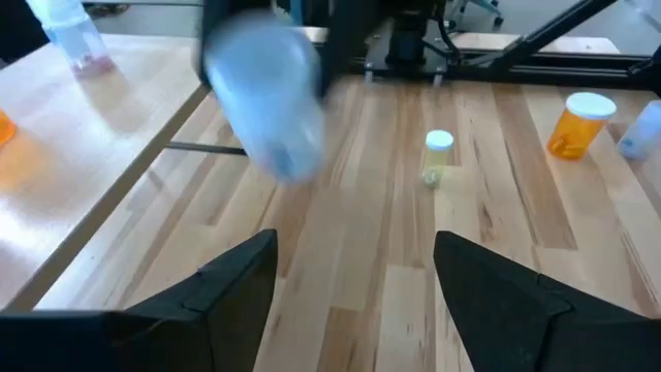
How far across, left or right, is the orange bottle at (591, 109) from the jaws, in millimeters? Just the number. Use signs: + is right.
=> 263
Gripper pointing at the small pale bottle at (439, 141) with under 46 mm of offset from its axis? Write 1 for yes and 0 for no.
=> 0
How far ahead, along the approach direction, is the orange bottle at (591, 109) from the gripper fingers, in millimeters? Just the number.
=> 264
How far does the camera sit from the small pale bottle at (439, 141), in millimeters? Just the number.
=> 332
